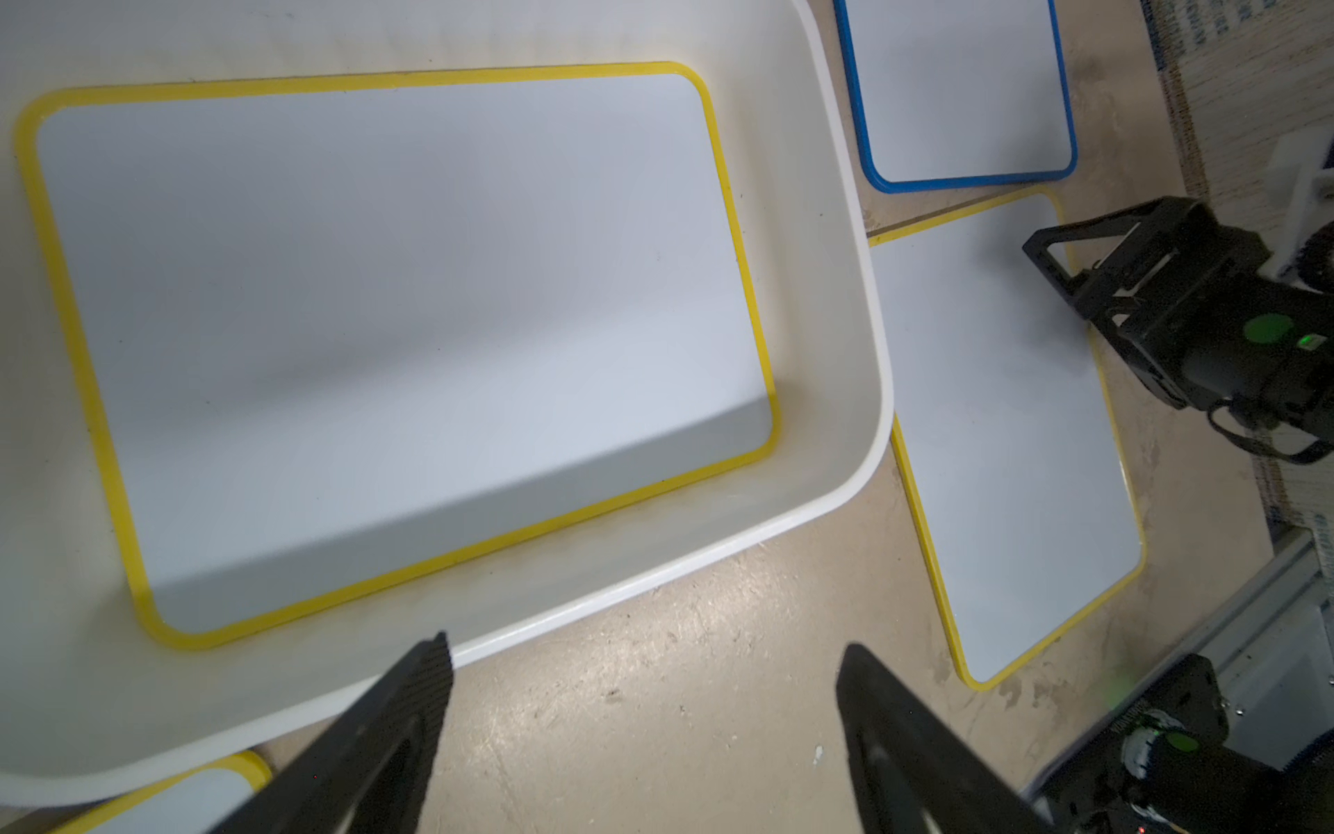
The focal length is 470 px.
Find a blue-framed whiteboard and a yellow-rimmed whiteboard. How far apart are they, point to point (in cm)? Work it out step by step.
Blue-framed whiteboard: at (956, 67), depth ≈ 32.9 cm
Yellow-rimmed whiteboard: at (1007, 444), depth ≈ 33.6 cm
Offset across the image ≈ 25.3 cm
Depth offset = 33.6 − 32.9 = 0.7 cm
Distance = √(offset across the image² + depth offset²) = √(25.3² + 0.7²) = 25.3 cm
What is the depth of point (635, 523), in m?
0.23
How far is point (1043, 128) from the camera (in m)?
0.35
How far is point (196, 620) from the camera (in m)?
0.20
